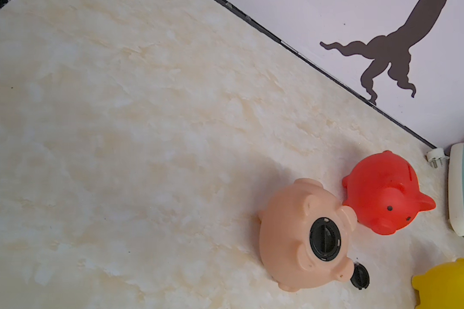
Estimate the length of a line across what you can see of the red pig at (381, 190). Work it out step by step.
Actual size ≈ 11.1 cm
Edges: (362, 160), (404, 226)
Apparent size = √((404 − 362)² + (226 − 160)²) = 78 px
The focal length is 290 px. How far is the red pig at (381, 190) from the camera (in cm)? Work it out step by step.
Depth = focal length × actual size / apparent size = 290 × 11.1 / 78 = 41.3 cm
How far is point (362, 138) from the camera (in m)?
0.574
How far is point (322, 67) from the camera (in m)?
0.631
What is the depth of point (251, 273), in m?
0.355
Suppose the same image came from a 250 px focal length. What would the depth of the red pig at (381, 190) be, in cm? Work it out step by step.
Depth = focal length × actual size / apparent size = 250 × 11.1 / 78 = 35.6 cm
